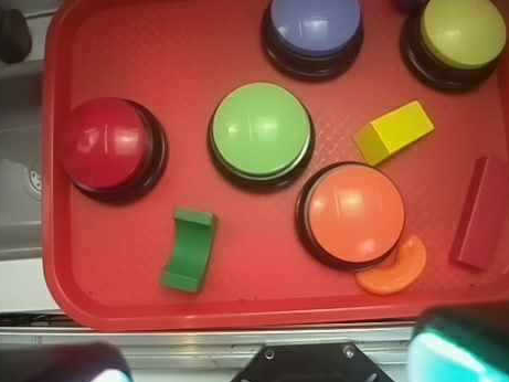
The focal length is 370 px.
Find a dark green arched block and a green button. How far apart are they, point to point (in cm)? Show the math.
Dark green arched block: at (191, 250), depth ≈ 27.8 cm
Green button: at (262, 134), depth ≈ 27.3 cm
Gap in the image plane ≈ 10.3 cm
Depth gap = 27.8 - 27.3 = 0.5 cm
Total distance = √(gap in the image plane² + depth gap²) = √(10.3² + 0.5²) = 10.3 cm
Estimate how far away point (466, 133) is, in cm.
30.7
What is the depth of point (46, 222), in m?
0.28
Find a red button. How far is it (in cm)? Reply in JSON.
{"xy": [112, 147], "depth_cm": 26.7}
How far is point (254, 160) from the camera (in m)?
0.27
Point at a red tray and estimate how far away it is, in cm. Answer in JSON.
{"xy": [161, 31], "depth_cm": 30.8}
